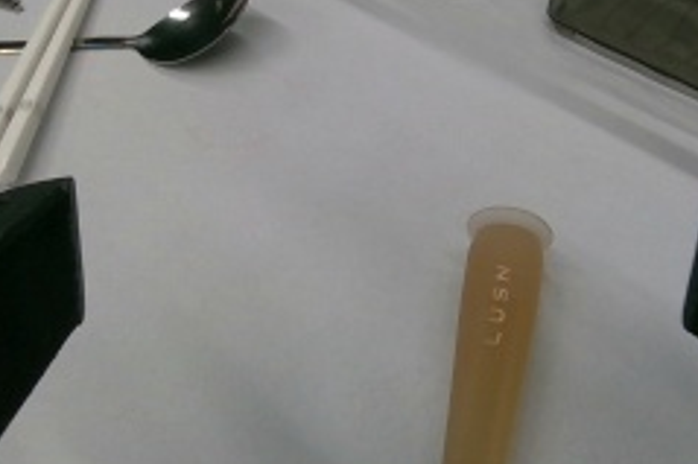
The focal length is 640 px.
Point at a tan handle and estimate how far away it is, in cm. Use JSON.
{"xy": [509, 232], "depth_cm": 15.6}
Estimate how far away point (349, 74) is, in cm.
22.2
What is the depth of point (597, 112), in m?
0.197
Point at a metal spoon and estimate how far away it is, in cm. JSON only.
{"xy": [197, 24], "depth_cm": 22.9}
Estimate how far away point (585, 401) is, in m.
0.139
